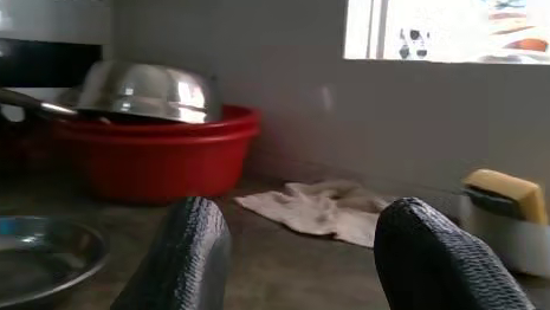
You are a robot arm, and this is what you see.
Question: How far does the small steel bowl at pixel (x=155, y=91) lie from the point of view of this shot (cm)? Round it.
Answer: 62 centimetres.

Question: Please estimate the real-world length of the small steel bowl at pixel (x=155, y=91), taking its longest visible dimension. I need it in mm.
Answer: close to 186 millimetres

